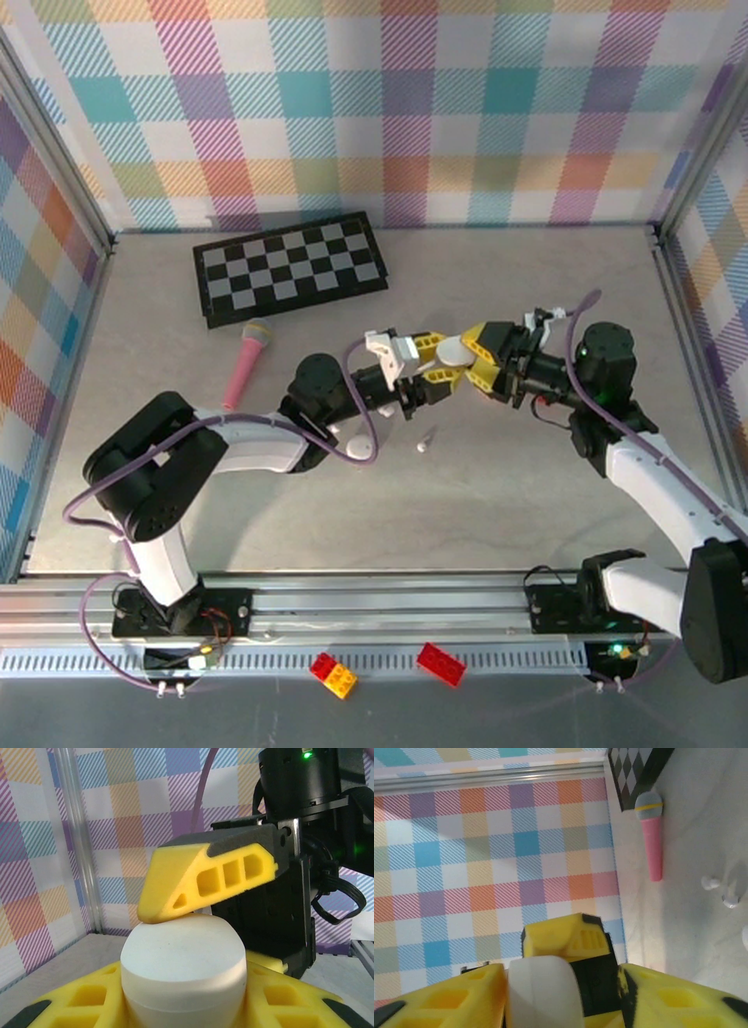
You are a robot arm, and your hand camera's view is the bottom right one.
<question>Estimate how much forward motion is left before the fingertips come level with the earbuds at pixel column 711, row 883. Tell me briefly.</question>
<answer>22.8 cm or so.</answer>
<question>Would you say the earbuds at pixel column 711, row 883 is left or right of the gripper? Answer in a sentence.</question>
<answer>For the earbuds at pixel column 711, row 883, it's right.</answer>
